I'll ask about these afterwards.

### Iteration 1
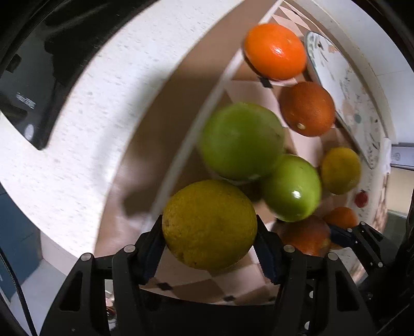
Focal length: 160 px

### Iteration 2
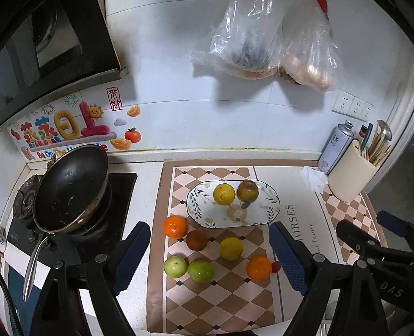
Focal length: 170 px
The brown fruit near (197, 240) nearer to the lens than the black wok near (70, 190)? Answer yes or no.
Yes
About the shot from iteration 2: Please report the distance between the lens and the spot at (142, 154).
58 cm
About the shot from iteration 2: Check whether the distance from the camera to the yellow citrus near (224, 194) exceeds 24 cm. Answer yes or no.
Yes
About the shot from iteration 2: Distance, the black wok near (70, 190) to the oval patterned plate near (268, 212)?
64 cm
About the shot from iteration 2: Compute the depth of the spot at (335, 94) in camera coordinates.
41 cm
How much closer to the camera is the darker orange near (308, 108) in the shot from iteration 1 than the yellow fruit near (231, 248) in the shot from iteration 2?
26 cm
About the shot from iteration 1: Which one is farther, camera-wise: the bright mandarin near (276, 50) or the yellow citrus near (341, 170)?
The yellow citrus
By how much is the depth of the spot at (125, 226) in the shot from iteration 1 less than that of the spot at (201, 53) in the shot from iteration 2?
23 cm
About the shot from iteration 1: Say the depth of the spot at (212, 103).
10 cm
